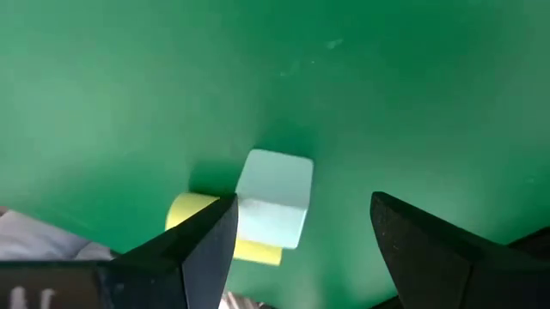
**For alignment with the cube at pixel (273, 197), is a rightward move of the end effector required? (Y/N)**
N

